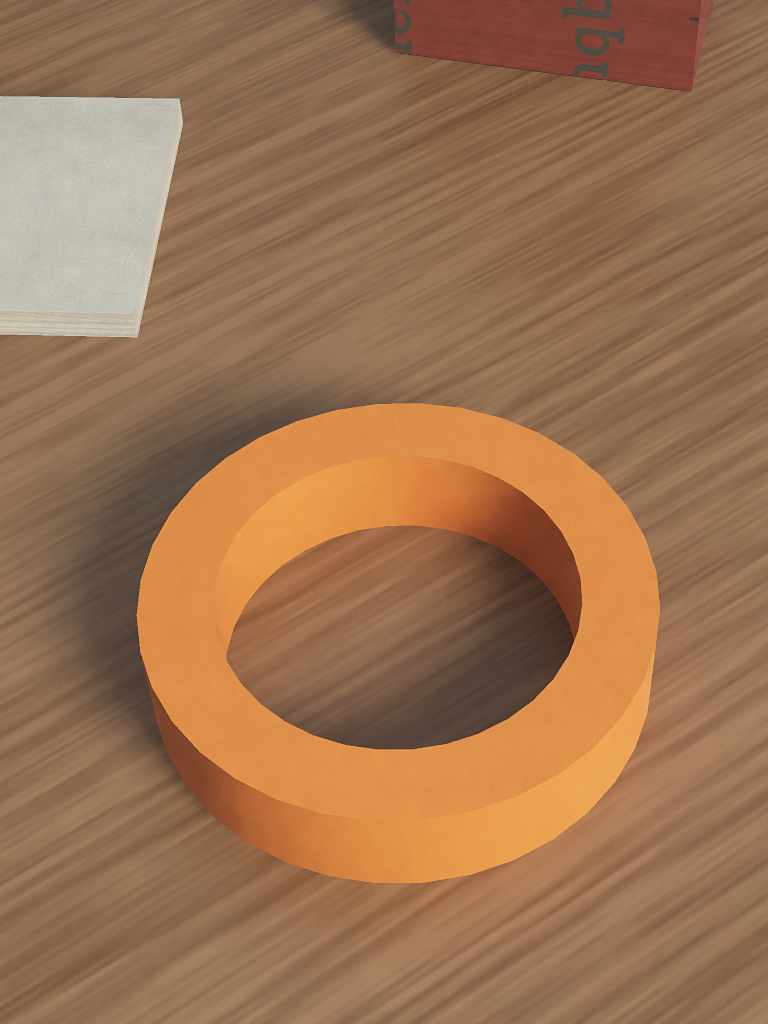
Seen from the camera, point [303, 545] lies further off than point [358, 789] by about 0.07 m.
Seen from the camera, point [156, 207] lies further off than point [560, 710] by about 0.12 m.
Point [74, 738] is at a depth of 0.40 m.
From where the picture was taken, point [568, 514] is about 0.40 m away.
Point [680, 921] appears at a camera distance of 0.37 m.
